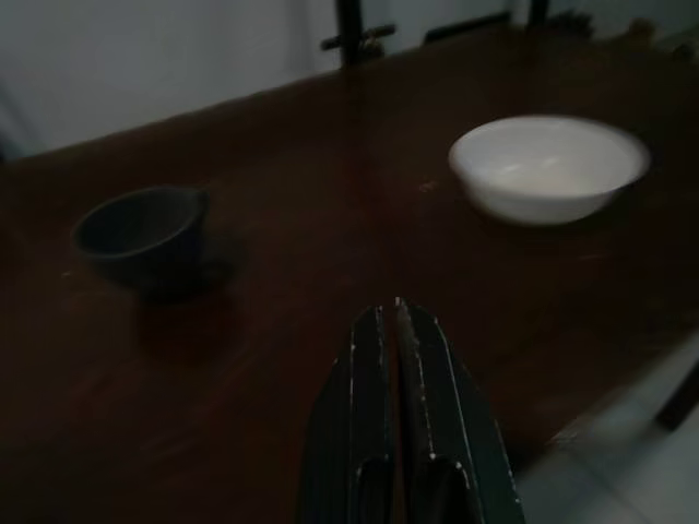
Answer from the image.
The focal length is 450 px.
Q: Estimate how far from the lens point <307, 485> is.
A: About 6.5 cm.
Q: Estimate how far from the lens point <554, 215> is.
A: About 33.1 cm.
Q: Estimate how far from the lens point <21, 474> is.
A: About 24.4 cm.
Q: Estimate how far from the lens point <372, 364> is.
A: About 8.1 cm.
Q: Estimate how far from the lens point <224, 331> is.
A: About 31.2 cm.
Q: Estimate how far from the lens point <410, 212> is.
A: About 39.9 cm.
